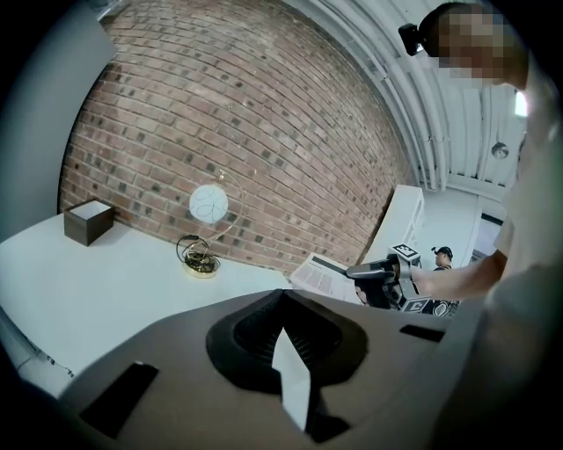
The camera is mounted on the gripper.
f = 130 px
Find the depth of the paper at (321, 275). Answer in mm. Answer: It's roughly 250 mm from the lens.
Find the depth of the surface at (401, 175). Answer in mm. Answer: It's roughly 1246 mm from the lens.
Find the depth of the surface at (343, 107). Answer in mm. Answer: It's roughly 664 mm from the lens.
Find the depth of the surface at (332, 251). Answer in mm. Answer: It's roughly 1030 mm from the lens.
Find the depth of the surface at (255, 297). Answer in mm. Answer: It's roughly 92 mm from the lens.
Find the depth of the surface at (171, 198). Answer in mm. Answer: It's roughly 477 mm from the lens.
